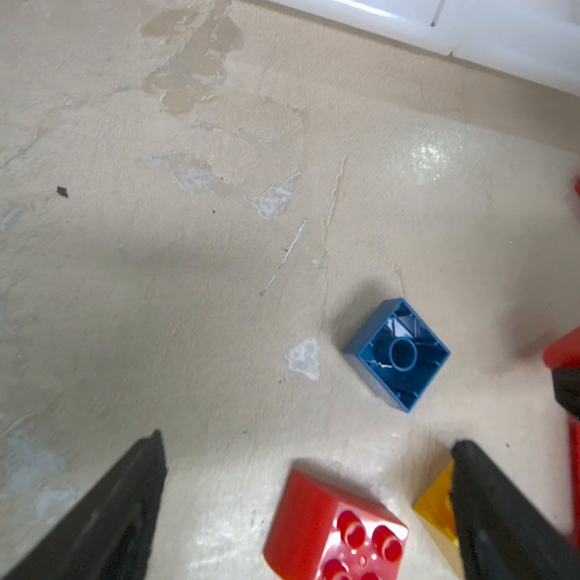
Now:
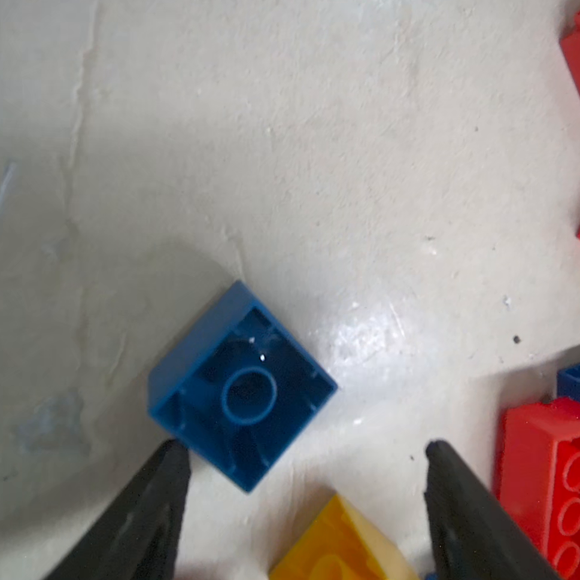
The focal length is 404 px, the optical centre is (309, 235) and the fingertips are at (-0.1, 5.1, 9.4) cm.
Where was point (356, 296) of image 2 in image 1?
[463, 318]
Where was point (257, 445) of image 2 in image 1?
[407, 386]
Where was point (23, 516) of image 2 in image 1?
[284, 408]
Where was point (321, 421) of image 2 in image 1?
[443, 386]
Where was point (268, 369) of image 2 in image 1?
[412, 341]
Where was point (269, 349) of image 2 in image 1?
[413, 330]
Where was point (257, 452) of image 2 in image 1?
[408, 389]
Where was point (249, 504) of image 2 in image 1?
[402, 442]
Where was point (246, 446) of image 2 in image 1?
[401, 386]
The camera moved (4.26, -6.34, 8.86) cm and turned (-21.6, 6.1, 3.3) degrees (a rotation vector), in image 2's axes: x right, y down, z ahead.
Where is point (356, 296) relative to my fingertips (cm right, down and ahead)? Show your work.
In image 1: (463, 318)
Lens distortion: small
Corrected for the turn = (463, 318) rotated by (21.6, -6.1, -3.3) degrees = (415, 156)
Shift in y = 156 - 296 = -140 px
Pixels from centre = 156 - 235 = -79 px
Depth = (focal length * move down - pixels from centre * move ahead) / shift = (404 * (-6.34) - (-79) * 8.86) / (-140) = (-2561.36 - (-699.94)) / (-140) = -1861.42 / (-140) = 13.3 cm
Right of the camera = (x - centre x) * depth / focal length = (356 - 309) * 13.3 / 404 = 1.5 cm
Down from the camera = (y - centre y) * depth / focal length = (296 - 235) * 13.3 / 404 = 2.0 cm
Offset = (right, down, depth) - fingertips = (1.5, 2.0, 13.3) - (-0.1, 5.1, 9.4) = (1.6, -3.1, 3.9) cm
Is that point where the fingertips would close? no
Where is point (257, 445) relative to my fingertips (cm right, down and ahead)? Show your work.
In image 1: (407, 386)
Lens distortion: small
Corrected for the turn = (407, 386) rotated by (21.6, -6.1, -3.3) degrees = (361, 222)
Shift in y = 222 - 445 = -223 px
Pixels from centre = 222 - 235 = -13 px
Depth = (focal length * move down - pixels from centre * move ahead) / shift = (404 * (-6.34) - (-13) * 8.86) / (-223) = (-2561.36 - (-115.18)) / (-223) = -2446.18 / (-223) = 11.0 cm
Right of the camera: about -1.4 cm
Down from the camera: about 5.3 cm
Offset = (right, down, depth) - fingertips = (-1.4, 5.3, 11.0) - (-0.1, 5.1, 9.4) = (-1.3, 0.2, 1.6) cm
Is that point where the fingertips would close? maybe
